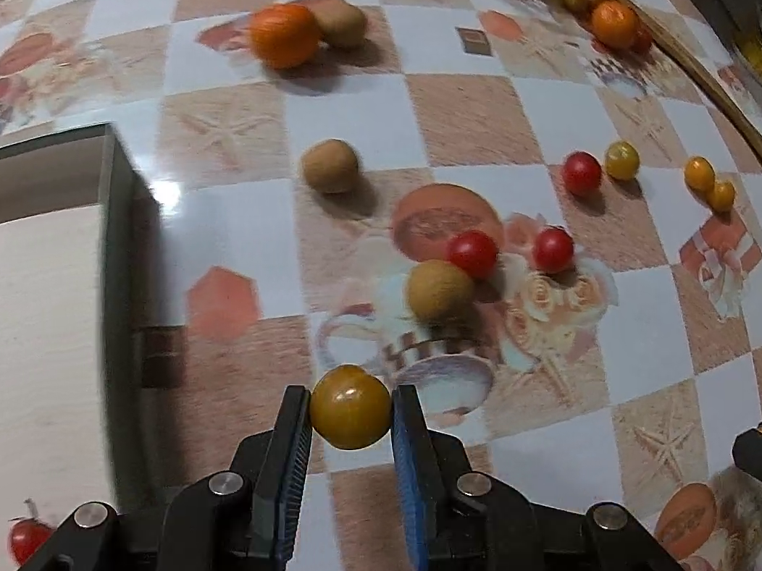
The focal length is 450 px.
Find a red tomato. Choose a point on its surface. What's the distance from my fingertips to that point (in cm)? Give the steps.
Where the fingertips would meet: pixel (350, 400), depth ~ 13.1 cm
Red tomato: pixel (474, 251), depth ~ 17.7 cm
Ahead = object depth - fingertip depth = 17.7 - 13.1 = 4.6 cm
Right of the fingertips ~ 5.0 cm
Down from the fingertips ~ -4.8 cm
Straight-line distance = sqrt(ahead**2 + right**2 + down**2) = sqrt(4.6**2 + 5.0**2 + (-4.8)**2) = 8.3 cm
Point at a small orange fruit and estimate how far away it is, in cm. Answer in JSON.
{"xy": [614, 22], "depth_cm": 23.9}
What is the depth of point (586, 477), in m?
0.167
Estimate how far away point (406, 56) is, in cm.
23.1
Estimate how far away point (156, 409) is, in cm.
16.2
